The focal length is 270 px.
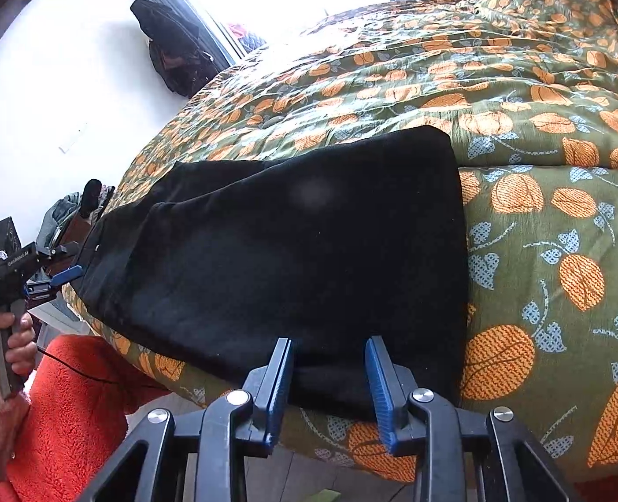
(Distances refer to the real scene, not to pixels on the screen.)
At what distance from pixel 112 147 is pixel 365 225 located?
8.378ft

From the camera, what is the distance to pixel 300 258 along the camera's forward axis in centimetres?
16.2

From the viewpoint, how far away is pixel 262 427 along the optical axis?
6.7 centimetres

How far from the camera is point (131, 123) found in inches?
75.01

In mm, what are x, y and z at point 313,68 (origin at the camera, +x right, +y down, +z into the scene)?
(3, -367, 452)

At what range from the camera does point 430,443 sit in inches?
2.01

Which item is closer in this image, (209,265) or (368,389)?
(368,389)

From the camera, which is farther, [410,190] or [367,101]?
[367,101]

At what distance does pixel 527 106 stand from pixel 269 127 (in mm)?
348

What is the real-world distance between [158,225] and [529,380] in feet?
1.084

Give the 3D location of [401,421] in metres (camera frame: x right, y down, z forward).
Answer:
(0.026, 0.049, 0.064)

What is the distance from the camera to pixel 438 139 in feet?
0.493

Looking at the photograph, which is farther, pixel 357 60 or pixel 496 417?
pixel 357 60

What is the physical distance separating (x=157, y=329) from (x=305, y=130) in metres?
0.256

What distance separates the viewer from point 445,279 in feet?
0.382

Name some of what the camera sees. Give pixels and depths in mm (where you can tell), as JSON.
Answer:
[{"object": "black pants", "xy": [279, 255], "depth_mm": 171}, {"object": "green quilt", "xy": [565, 237]}, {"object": "orange rug", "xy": [81, 413]}]

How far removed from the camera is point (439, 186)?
0.460 ft

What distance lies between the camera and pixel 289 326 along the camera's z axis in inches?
5.48
